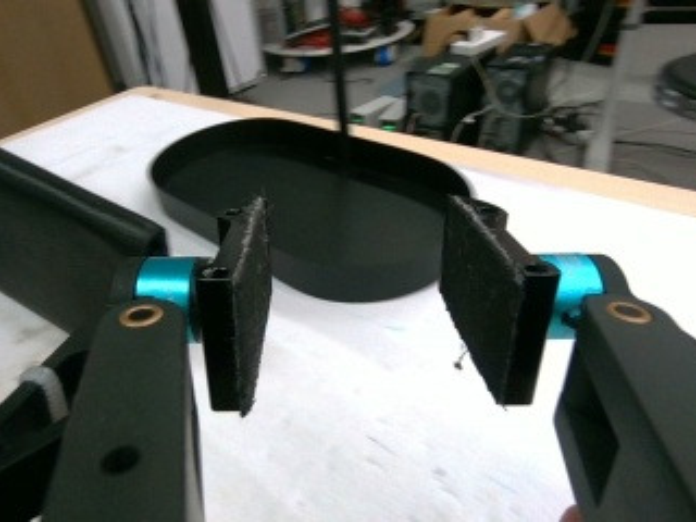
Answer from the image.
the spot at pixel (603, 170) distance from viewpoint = 155 cm
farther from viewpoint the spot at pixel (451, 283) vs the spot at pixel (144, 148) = the spot at pixel (144, 148)
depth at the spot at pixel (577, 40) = 249 cm
